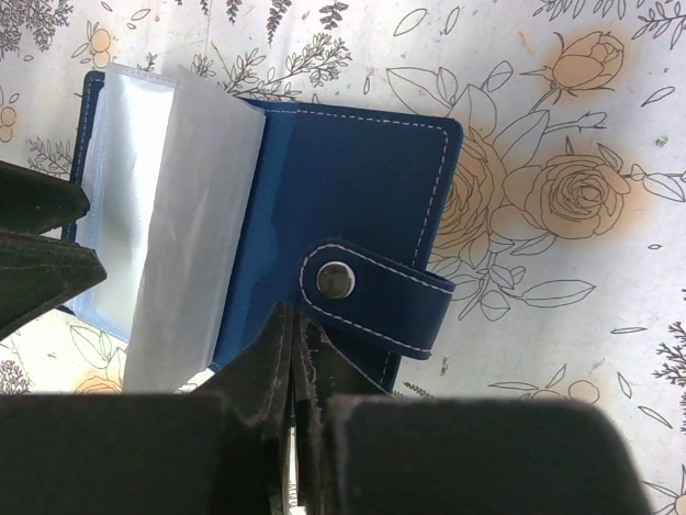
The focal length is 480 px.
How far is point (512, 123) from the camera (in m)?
0.15
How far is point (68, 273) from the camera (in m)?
0.15
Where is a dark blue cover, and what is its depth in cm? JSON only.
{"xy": [343, 197], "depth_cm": 14.5}
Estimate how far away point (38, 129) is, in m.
0.21
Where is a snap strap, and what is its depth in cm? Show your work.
Location: (372, 295)
Edges: (299, 271), (442, 323)
Span in pixels = √((442 - 299)² + (323 - 271)²) = 152 px
Physical span ≈ 3.9 cm
Distance = focal length × physical span / span in pixels = 480 × 3.9 / 152 = 12.3 cm
